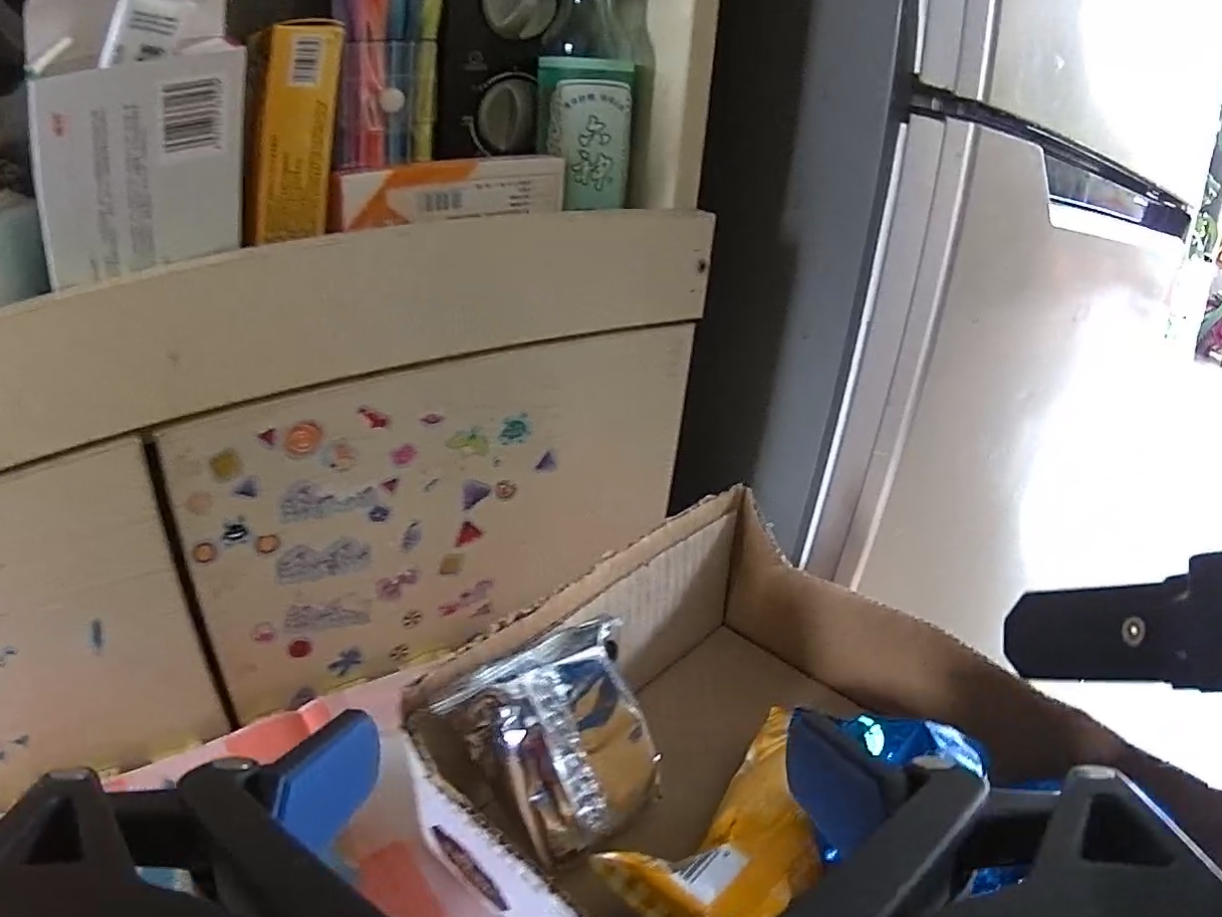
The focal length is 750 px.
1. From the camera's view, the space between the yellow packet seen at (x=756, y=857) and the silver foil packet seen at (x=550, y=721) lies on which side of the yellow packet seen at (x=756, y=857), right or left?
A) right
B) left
B)
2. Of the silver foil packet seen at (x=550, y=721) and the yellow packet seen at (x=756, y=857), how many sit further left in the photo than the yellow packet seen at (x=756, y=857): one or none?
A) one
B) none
A)
